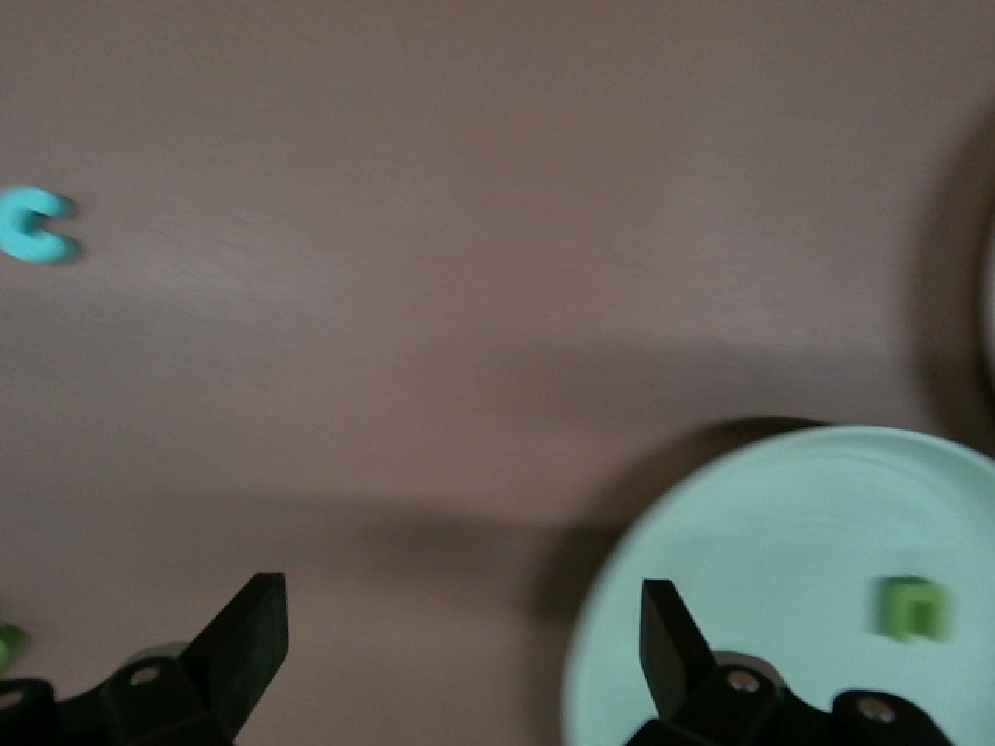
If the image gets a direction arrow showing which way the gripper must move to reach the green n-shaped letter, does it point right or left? right
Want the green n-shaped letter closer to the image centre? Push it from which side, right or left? right
